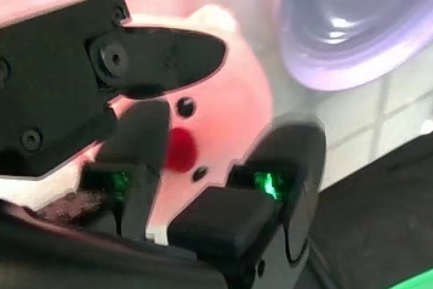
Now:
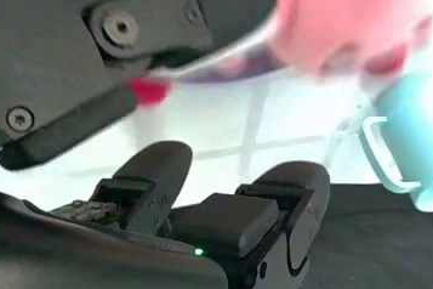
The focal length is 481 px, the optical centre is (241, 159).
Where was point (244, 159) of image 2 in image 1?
[376, 132]
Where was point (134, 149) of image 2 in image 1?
hidden
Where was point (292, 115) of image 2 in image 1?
[408, 84]
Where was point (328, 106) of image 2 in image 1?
[432, 67]
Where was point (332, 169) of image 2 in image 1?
out of view
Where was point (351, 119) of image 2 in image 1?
out of view
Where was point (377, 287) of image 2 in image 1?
out of view
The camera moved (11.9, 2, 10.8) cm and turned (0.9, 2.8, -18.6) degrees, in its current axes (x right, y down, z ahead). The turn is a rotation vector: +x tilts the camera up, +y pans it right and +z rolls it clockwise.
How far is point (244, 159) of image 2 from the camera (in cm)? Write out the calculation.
Match in image 1: (376, 132)
Lens distortion: small
Without the rotation = (376, 132) rotated by (-0.9, -2.8, 18.6) degrees = (352, 180)
Parallax in x = 352 − 244 = 108 px
Pixels from centre = 352 − 241 = 111 px
Depth = (focal length × move right − pixels from centre × move ahead) ÷ parallax = (481 × 11.9 − 111 × 10.8) ÷ 108 = (5723.9 − 1198.8) ÷ 108 = 4525.1 ÷ 108 = 41.9 cm
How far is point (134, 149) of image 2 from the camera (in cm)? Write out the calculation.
Match in image 1: hidden, so can't triangulate
Depth by eye ≈ 37.5 cm
